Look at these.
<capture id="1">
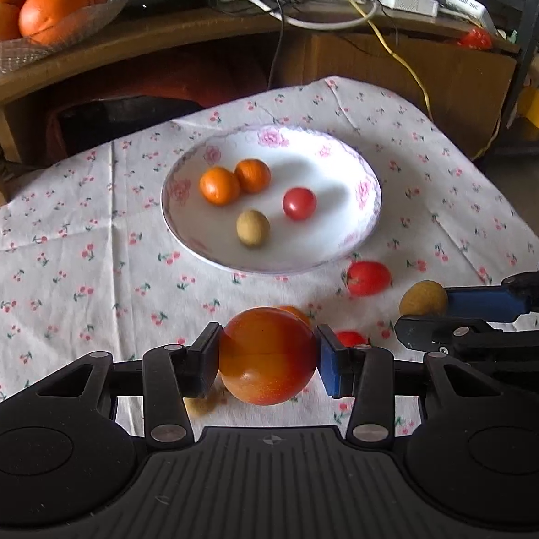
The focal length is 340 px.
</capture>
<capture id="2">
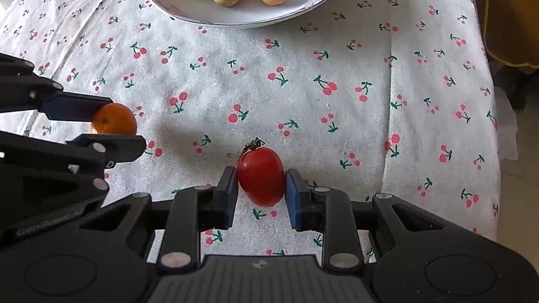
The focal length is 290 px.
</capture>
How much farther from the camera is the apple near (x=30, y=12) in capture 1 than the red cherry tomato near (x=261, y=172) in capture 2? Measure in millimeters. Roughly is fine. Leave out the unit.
72

